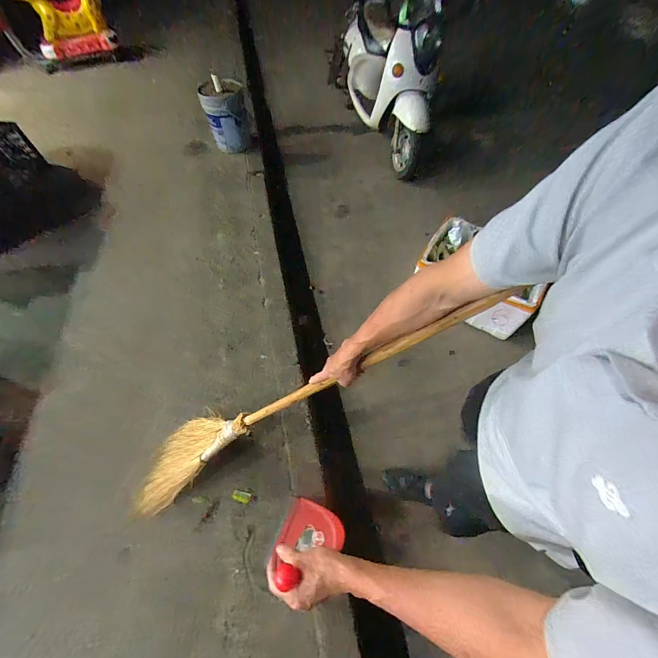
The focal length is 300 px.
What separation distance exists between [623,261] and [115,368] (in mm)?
1638

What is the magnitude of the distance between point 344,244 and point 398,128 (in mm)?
824

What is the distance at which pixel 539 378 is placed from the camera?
1.080 feet

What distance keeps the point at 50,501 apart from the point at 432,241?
2.01m

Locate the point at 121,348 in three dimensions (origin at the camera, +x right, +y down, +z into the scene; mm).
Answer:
(-1017, 94, 1478)

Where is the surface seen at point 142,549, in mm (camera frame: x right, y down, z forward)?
(-643, 761, 1042)

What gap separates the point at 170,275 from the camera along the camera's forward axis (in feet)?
5.64

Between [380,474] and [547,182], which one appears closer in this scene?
[547,182]

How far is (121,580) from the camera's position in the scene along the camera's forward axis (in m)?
1.03

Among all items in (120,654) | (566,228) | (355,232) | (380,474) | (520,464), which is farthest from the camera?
(355,232)

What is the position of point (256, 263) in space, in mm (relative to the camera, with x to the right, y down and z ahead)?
(-433, -393, 1811)

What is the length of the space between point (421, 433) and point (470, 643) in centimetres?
116.7

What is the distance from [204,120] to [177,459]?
2105mm

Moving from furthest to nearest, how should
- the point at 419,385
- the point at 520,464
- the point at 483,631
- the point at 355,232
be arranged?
the point at 355,232, the point at 419,385, the point at 520,464, the point at 483,631

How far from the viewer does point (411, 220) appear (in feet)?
6.71

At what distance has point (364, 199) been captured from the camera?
1.84 meters

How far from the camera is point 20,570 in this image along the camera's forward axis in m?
1.05

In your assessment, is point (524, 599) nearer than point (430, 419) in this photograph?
Yes

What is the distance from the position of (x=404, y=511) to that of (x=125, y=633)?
1.04 meters

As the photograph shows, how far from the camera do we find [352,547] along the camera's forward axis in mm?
1220

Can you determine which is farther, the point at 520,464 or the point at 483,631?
the point at 520,464

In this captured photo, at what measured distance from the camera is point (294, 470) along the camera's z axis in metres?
1.22

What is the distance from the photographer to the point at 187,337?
4.750ft
